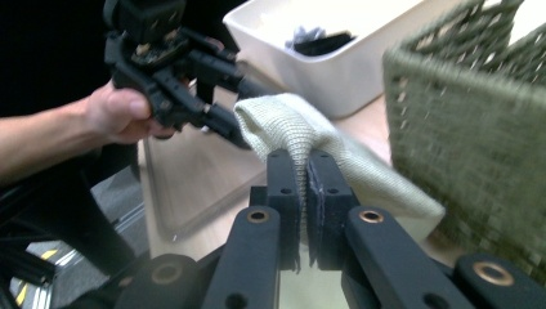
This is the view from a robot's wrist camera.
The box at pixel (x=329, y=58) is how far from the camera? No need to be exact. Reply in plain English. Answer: The distance from the camera to the box at pixel (x=329, y=58) comes out to 24cm.
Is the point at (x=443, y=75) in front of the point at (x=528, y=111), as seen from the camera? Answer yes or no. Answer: no
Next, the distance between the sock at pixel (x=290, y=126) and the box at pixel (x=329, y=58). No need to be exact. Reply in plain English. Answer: A straight line from the sock at pixel (x=290, y=126) to the box at pixel (x=329, y=58) would be 14cm long.
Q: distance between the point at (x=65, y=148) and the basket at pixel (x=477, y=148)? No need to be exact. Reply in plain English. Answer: Straight-line distance, the point at (x=65, y=148) to the basket at pixel (x=477, y=148): 39cm.
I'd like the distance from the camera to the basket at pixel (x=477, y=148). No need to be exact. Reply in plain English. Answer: As far as I can tell, the basket at pixel (x=477, y=148) is 12cm from the camera.
